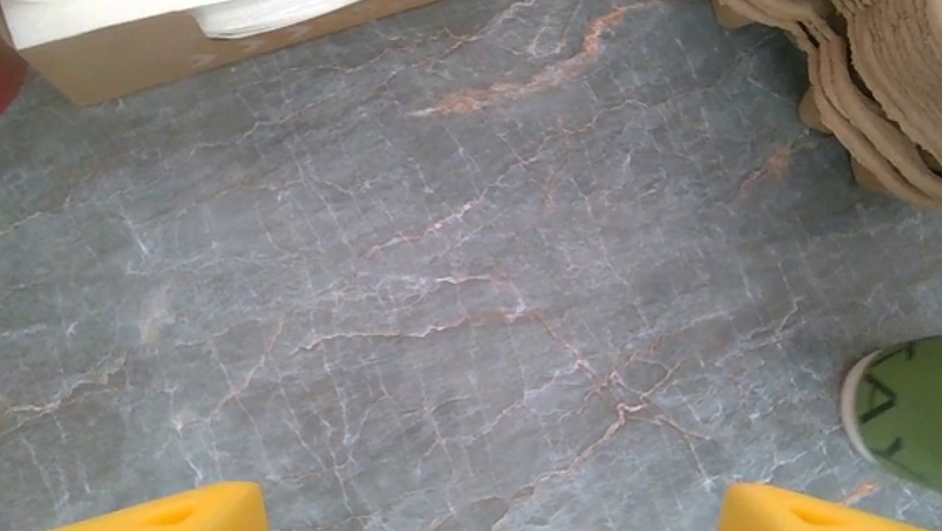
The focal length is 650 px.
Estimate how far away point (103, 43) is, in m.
0.238
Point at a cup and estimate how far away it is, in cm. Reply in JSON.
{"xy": [939, 412], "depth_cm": 24.4}
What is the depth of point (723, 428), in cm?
30.8
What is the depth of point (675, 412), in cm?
30.5
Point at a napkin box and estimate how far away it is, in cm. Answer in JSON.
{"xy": [292, 5], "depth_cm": 26.3}
